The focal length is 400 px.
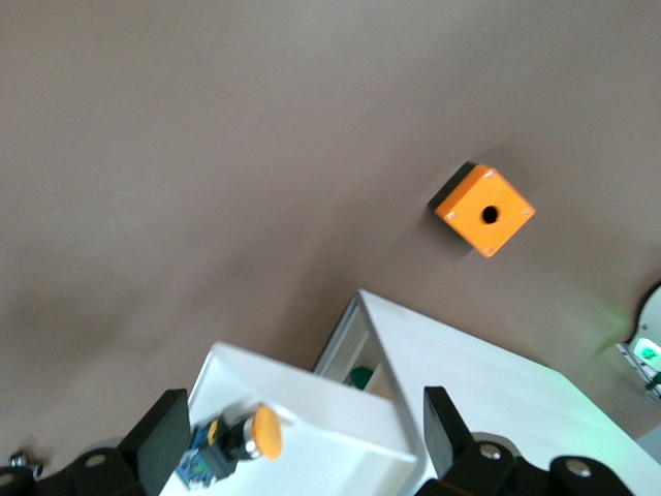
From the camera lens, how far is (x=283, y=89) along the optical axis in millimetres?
435

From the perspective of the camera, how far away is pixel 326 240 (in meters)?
0.499

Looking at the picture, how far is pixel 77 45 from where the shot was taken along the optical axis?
1.327 feet

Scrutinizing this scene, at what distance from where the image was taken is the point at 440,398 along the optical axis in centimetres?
13.7

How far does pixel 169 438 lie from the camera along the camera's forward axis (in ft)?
0.430

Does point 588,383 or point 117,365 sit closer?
point 117,365

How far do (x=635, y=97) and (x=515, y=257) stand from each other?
23.1 centimetres

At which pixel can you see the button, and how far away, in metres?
[242, 438], 0.291 metres

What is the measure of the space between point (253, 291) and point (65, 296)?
0.234m

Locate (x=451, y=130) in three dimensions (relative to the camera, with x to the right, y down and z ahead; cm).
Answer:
(13.8, -13.9, 46.4)

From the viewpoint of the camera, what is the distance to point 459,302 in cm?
54.5

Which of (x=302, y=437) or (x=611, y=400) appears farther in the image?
(x=611, y=400)

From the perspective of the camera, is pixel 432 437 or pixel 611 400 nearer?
pixel 432 437

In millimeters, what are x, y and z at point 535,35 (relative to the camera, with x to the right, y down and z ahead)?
(223, -236, 436)

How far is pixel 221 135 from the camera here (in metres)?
0.446

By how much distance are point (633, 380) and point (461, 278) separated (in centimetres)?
35.7

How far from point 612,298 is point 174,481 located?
1.946ft

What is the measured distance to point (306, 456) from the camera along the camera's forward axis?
0.337m
